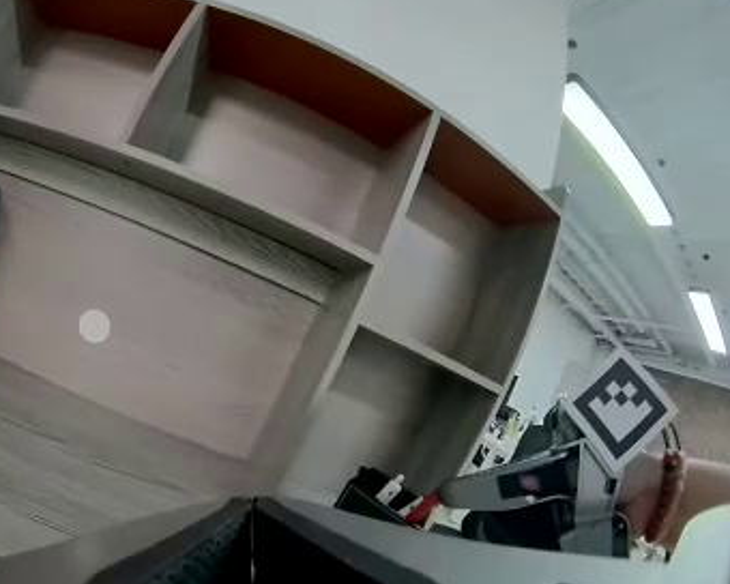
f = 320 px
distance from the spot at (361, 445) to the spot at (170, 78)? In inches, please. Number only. 23.6
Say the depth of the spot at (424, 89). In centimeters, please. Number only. 56.0
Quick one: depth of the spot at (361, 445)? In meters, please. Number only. 0.524
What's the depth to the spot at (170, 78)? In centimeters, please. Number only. 30.3
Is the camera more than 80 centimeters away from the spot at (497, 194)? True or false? False
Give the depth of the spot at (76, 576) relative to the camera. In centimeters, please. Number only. 3.2
